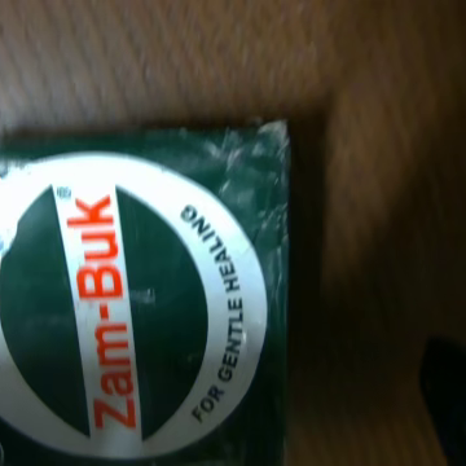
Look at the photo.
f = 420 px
Q: how far to the dark green Zam-Buk ointment packet at x=99, y=241 from the fingertips
Reply in plain English.
A: About 0.045 meters from the dark green Zam-Buk ointment packet at x=99, y=241.
